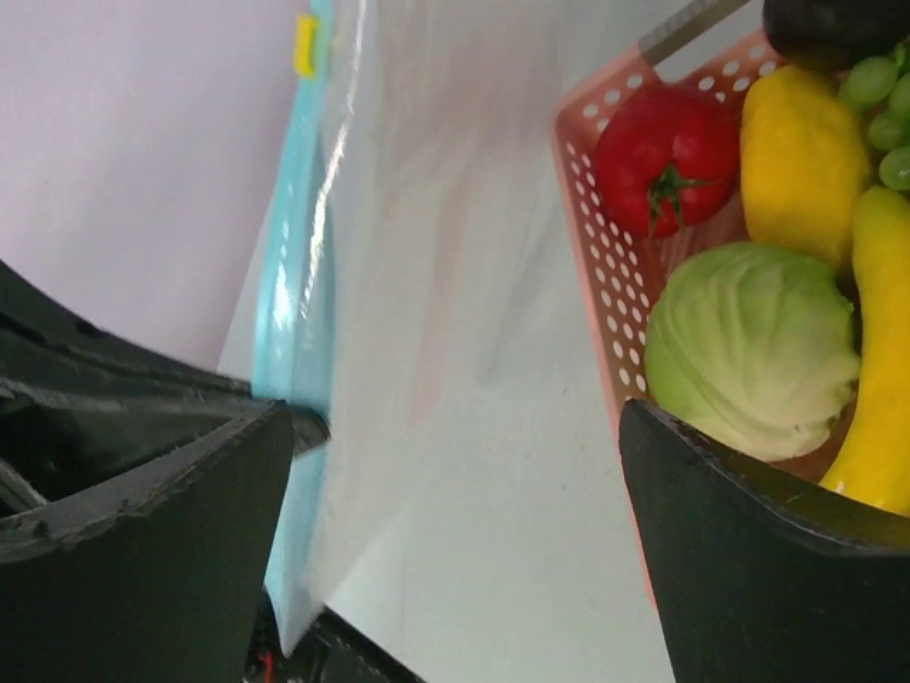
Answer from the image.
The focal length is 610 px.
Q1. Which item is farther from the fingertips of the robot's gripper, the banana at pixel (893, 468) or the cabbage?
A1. the banana

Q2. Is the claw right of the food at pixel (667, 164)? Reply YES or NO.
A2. NO

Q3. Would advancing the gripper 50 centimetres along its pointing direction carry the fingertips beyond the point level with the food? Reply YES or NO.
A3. YES

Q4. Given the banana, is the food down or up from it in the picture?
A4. up

